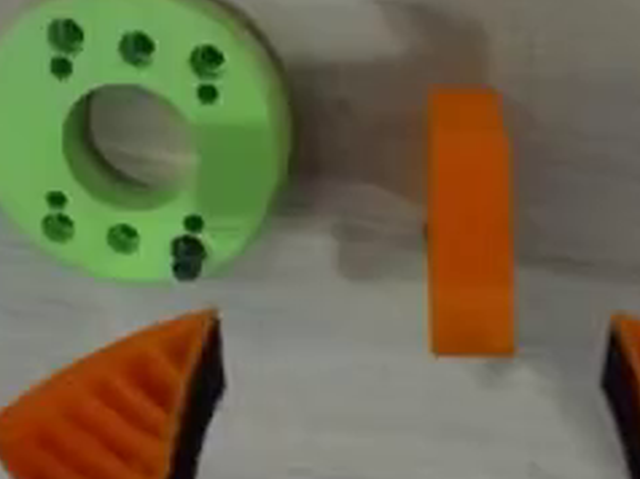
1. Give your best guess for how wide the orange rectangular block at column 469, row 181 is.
Just about 2.0 centimeters.
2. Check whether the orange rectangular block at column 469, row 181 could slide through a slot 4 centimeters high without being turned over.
no
